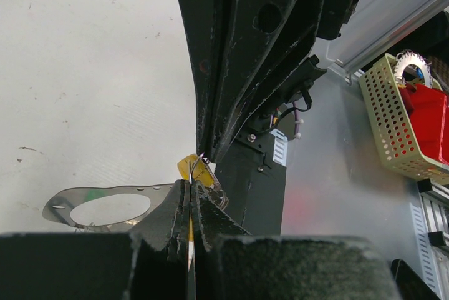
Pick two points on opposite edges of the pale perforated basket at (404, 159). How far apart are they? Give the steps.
Real span ≈ 29.4 cm
Edges: (367, 71), (425, 178)
Span in pixels = sqrt((425 - 367)^2 + (178 - 71)^2) = 122 px
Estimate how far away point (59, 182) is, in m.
0.312
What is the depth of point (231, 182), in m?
0.413
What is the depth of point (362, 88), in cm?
70.8
